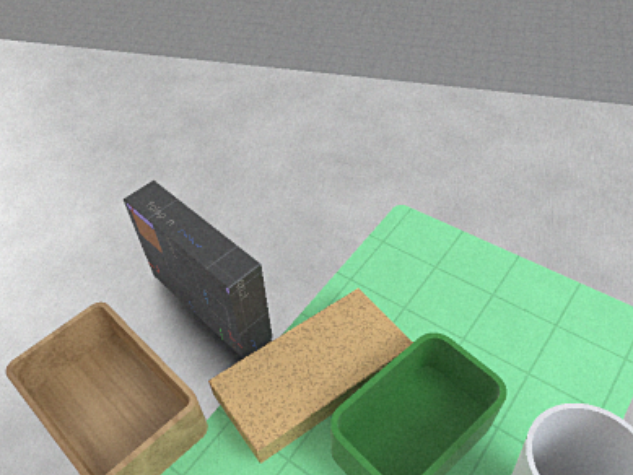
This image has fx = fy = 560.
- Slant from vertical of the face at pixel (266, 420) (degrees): 90
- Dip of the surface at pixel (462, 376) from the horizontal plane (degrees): 90
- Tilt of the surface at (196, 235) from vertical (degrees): 90
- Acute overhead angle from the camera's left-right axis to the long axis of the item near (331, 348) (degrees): 37
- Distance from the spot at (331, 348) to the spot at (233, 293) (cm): 9.4
